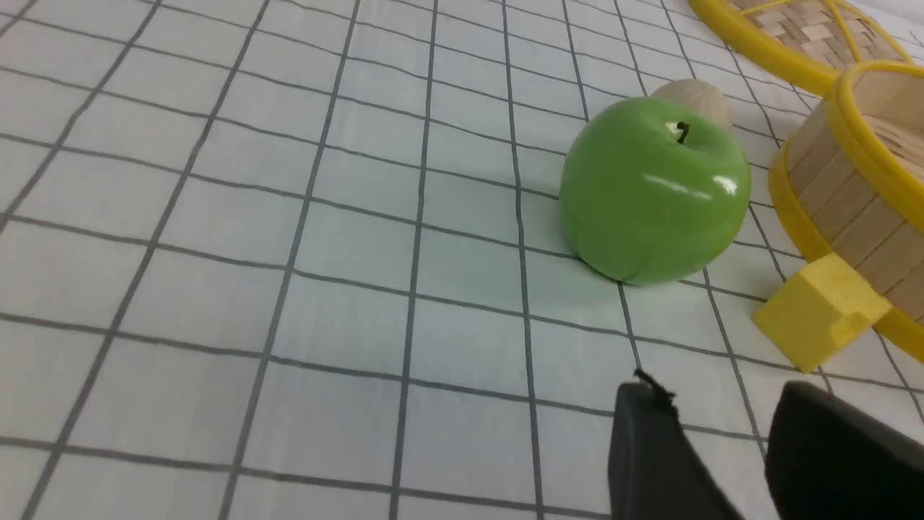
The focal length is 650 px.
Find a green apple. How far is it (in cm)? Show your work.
Location: (655, 179)
Endpoints: (570, 149), (731, 240)
Size in the image = √((731 - 570)² + (240 - 149)²) = 185 px
Physical size ≈ 7.7 cm
Distance from the camera = focal length × physical size / size in the image = 650 × 7.7 / 185 = 27.1 cm
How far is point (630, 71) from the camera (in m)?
0.445
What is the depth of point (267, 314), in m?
0.232
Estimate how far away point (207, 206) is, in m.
0.256
